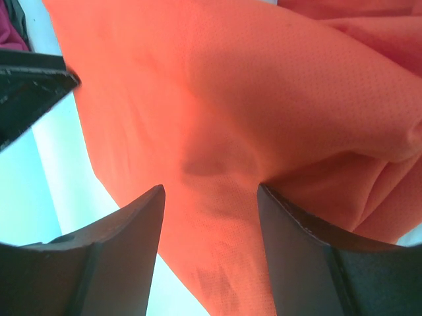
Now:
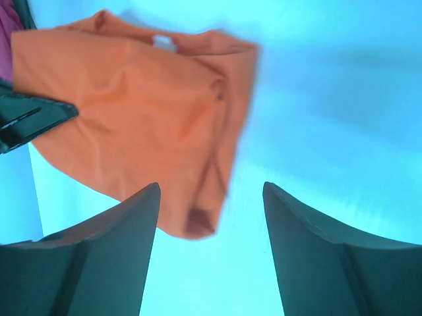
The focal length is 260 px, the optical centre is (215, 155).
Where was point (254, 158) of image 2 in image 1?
hidden
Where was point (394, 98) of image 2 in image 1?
out of view
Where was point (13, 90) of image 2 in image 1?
moved
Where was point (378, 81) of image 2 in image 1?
out of view
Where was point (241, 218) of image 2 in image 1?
hidden
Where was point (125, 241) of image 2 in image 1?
on the gripper
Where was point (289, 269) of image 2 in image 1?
on the gripper
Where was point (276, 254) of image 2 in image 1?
on the gripper
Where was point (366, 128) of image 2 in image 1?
out of view
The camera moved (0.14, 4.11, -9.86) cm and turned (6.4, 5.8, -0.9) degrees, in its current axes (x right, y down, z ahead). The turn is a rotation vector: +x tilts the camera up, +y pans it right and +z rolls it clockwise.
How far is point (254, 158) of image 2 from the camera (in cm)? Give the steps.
Same point in image 1: hidden, so can't triangulate
Depth ≈ 25.6 cm
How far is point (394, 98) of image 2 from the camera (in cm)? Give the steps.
Same point in image 1: out of view, so can't triangulate
Depth ≈ 18.5 cm
